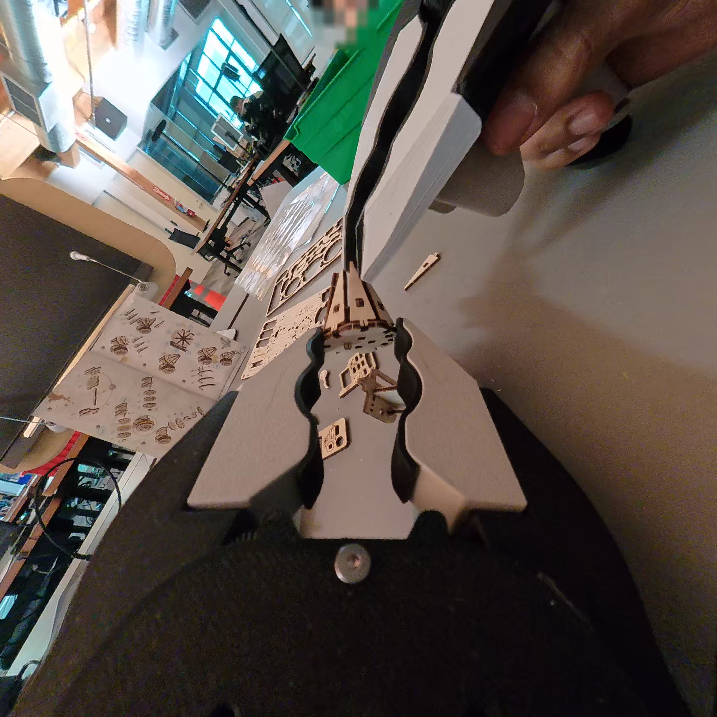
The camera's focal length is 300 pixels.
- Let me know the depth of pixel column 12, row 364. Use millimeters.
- approx. 356 millimeters
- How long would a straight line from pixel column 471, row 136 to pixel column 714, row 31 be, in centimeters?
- approx. 10.5 centimeters
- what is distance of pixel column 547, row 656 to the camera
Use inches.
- approx. 1.6 inches
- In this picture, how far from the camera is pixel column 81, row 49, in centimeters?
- approx. 463.3 centimeters
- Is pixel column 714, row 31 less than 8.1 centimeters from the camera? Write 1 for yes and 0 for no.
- 0
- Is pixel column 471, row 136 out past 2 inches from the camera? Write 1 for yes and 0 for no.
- 1
